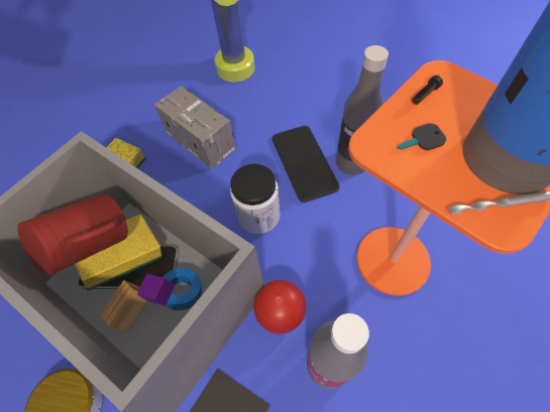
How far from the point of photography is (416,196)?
296mm

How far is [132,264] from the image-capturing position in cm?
54.9

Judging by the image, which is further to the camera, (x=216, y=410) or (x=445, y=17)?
(x=445, y=17)

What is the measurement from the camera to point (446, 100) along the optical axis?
0.35 metres

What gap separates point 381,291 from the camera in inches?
21.46

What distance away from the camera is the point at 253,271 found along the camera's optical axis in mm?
457

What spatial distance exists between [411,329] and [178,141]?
0.52m

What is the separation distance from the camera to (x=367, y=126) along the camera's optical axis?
33.5 cm

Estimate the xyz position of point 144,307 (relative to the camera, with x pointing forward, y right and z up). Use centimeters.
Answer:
(55.3, -19.5, -15.2)

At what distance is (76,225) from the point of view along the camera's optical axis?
46.8 centimetres

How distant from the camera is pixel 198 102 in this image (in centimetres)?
65.4

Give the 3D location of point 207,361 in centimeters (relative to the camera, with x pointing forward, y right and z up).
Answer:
(48.9, -9.0, -20.6)

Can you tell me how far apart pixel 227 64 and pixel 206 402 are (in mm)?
617

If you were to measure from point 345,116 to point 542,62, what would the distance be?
0.35m

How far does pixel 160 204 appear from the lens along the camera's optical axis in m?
0.49

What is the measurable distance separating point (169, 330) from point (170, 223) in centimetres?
15.7

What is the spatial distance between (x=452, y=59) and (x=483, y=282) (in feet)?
1.64

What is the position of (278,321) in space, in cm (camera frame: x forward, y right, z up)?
(47.9, 0.4, -15.1)

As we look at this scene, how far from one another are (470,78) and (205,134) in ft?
1.31
